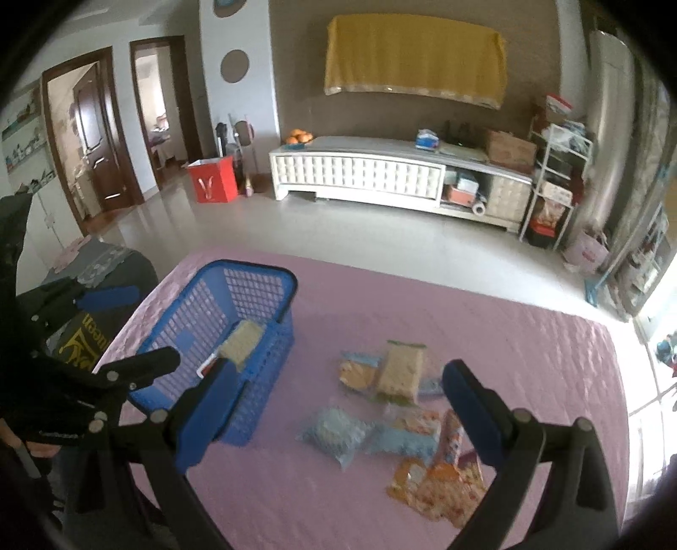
**the depth at the orange packet @ <440, 482>? Answer in a sentence.**
The range from the camera to the orange packet @ <440, 482> is 22.9 cm.

**Point to the blue lattice basket.**
<262, 381>

**Could you estimate how far point <543, 381> is from the camera? Answer in a sentence.**
Point <543, 381> is at a depth of 31.6 cm.

**Give the pixel coordinates of a light blue packet.**
<334, 432>

**Identify the one closer to the camera: point <371, 326> or point <185, 109>. Answer in a sentence.**
Between point <185, 109> and point <371, 326>, the nearer to the camera turns out to be point <371, 326>.

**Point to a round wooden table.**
I don't see a round wooden table.

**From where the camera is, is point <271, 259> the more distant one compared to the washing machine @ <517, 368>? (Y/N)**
I can't see the washing machine here.

